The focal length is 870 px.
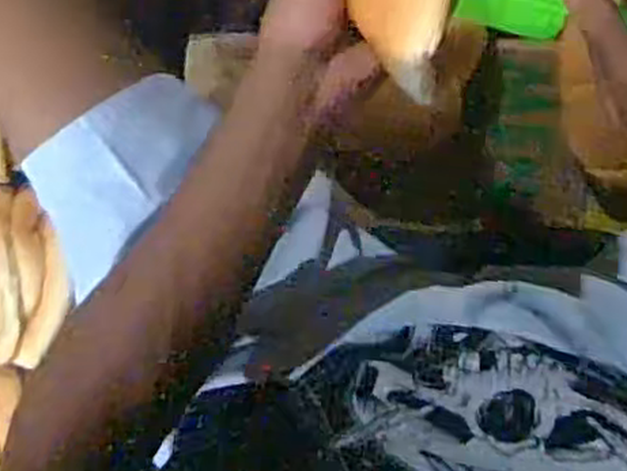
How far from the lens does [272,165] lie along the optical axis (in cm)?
46.6

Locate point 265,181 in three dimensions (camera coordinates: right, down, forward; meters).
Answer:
(-0.025, -0.030, 0.466)

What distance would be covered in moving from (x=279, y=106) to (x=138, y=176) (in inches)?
4.90

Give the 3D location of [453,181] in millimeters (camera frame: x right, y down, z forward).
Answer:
(109, -43, 676)

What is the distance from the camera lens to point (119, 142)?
21.31 inches

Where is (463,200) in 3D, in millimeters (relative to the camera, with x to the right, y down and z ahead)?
(117, -29, 681)

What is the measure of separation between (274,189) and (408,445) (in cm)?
15.8

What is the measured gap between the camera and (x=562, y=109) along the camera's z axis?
0.643 m

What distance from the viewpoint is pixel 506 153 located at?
2.177 feet

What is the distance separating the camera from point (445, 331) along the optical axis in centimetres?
49.5

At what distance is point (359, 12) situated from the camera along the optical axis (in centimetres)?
44.4

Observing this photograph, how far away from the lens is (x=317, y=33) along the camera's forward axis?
45.2 cm

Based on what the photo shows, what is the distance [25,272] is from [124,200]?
1.196 feet

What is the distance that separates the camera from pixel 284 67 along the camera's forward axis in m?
0.457

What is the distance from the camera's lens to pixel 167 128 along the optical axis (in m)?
0.552
